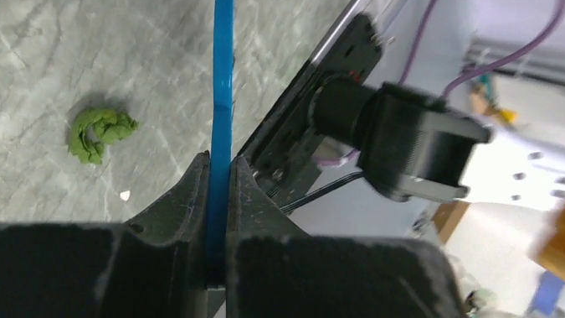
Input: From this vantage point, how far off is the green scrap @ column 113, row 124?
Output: approximately 0.239 metres
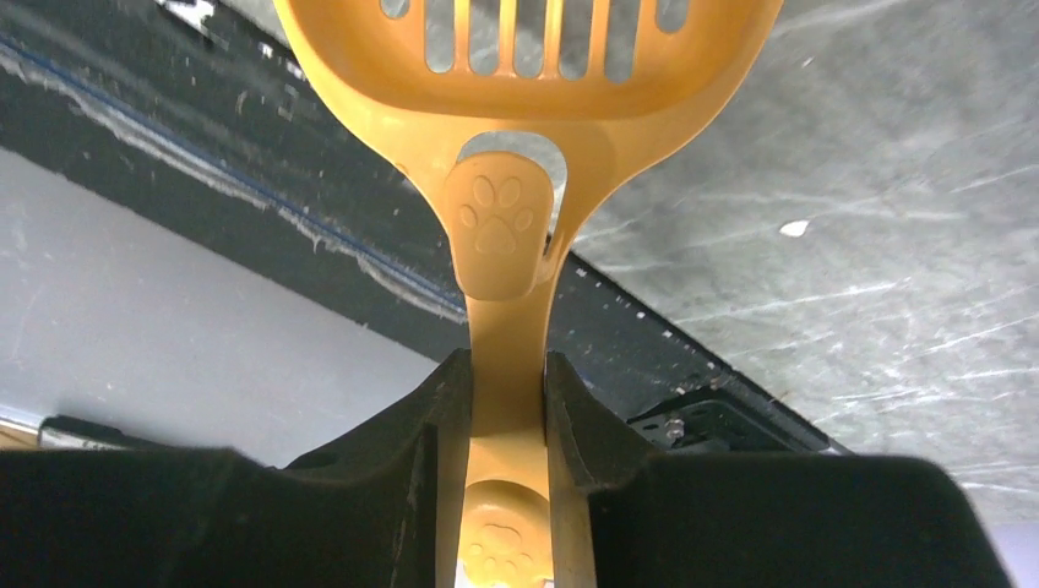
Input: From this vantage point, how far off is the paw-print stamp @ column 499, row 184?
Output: approximately 0.105 metres
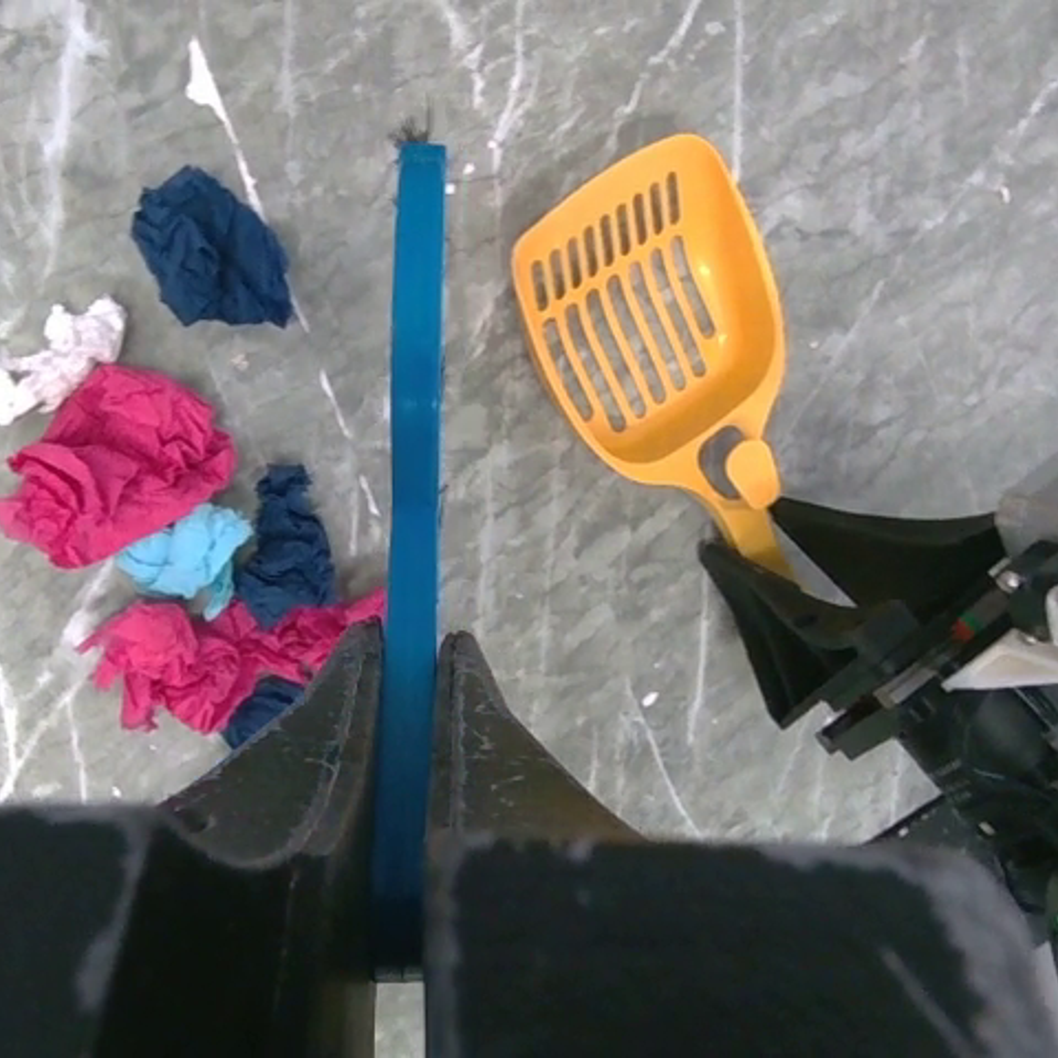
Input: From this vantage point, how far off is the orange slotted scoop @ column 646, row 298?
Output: approximately 0.380 metres
